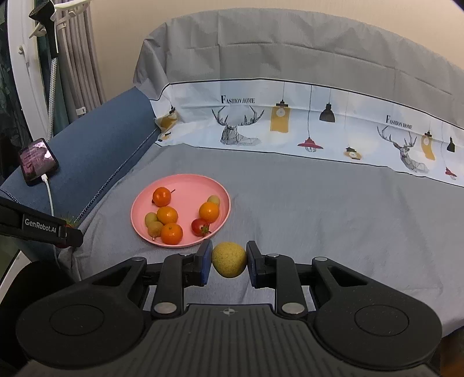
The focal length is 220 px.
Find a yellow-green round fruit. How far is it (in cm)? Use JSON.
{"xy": [228, 259], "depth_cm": 12.2}
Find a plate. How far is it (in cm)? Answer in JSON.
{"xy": [188, 181], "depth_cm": 49.1}
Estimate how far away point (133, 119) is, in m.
0.562
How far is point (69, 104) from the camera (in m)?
0.698
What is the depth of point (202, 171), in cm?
54.2
